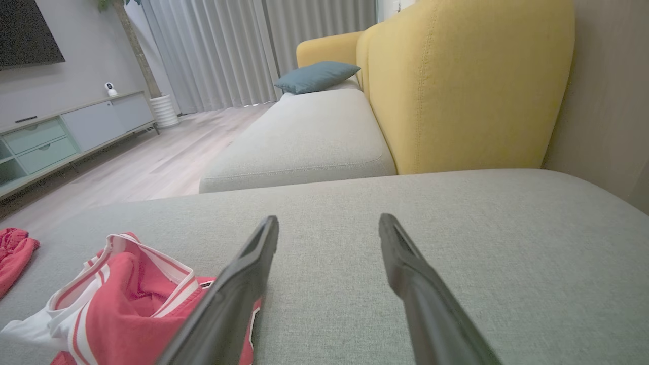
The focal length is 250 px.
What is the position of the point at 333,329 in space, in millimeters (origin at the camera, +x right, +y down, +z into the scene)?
(8, 114, 224)

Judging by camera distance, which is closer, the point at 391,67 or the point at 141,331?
the point at 141,331

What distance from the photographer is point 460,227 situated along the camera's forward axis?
31.1 cm

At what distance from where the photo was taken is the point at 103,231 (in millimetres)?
442

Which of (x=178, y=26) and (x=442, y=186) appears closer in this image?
(x=442, y=186)

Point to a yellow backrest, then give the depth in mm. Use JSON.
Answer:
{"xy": [456, 86], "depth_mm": 469}

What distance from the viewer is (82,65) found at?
233.7cm

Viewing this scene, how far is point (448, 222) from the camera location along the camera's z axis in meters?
0.322

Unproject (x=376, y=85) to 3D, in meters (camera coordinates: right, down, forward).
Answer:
(0.219, -0.495, 1.052)

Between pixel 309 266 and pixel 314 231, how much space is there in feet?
0.208

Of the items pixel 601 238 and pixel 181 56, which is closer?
pixel 601 238

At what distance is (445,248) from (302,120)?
30.55 inches

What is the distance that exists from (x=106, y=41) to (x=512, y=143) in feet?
12.560

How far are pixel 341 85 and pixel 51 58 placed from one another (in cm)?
254.2

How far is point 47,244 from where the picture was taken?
0.437 metres

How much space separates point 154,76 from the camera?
3271mm

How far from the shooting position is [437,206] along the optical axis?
0.355m

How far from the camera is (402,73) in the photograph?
553 mm
